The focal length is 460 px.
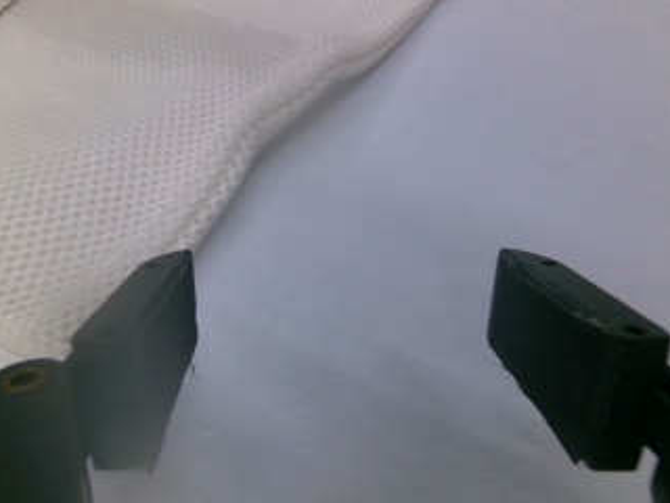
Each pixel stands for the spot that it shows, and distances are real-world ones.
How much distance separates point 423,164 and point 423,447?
10.7cm

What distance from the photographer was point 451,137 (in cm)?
19.4

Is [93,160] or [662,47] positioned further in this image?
[662,47]

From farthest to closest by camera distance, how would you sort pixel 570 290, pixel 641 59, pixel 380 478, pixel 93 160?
pixel 641 59
pixel 93 160
pixel 380 478
pixel 570 290

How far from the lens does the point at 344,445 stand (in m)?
0.124

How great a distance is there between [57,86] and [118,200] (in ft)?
0.284

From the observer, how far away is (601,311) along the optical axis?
0.244 ft

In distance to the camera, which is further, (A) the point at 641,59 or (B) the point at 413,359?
(A) the point at 641,59

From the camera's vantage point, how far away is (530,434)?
12.8cm

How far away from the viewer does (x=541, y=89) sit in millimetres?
215

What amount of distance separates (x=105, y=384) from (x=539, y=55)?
24.2 centimetres

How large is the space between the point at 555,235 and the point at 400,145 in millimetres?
68

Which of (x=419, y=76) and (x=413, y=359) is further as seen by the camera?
(x=419, y=76)

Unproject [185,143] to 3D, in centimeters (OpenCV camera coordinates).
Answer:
(-5.9, -4.3, 17.6)

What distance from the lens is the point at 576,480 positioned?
12.2 centimetres

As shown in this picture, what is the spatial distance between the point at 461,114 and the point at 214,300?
134 mm

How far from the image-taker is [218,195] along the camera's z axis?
0.157 meters

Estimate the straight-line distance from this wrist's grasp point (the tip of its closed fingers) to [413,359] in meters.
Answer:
0.043

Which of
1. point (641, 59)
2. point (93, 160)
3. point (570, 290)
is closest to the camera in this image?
point (570, 290)

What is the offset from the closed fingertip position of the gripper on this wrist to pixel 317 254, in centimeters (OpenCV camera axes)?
(-0.7, -0.5, 4.6)

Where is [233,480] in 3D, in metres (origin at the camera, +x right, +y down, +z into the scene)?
(-0.027, 0.060, 0.117)

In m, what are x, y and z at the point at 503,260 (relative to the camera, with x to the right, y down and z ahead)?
(0.034, 0.002, 0.095)

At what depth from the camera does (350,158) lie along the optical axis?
186mm

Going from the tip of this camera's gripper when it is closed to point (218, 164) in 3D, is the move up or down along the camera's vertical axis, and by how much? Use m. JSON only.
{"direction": "up", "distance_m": 0.038}

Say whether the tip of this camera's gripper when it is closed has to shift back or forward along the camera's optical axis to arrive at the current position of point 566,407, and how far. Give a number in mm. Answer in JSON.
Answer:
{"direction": "back", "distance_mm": 35}

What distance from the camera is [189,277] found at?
3.64 inches
